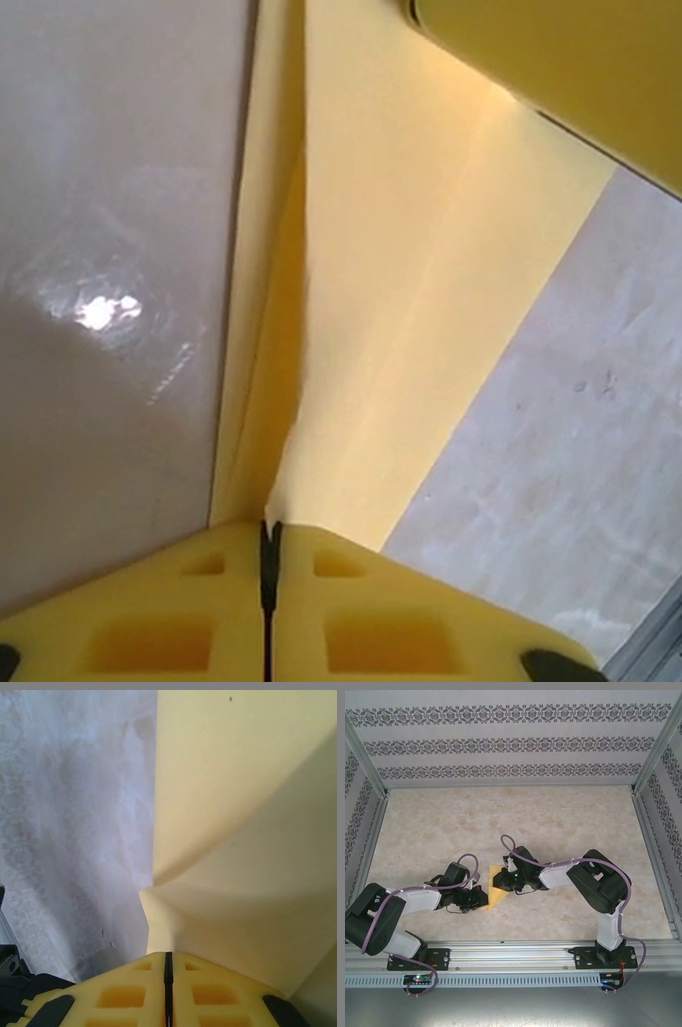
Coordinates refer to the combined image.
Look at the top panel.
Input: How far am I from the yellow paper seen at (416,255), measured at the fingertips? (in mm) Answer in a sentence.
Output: The yellow paper seen at (416,255) is located 42 millimetres from the end effector's fingertips.
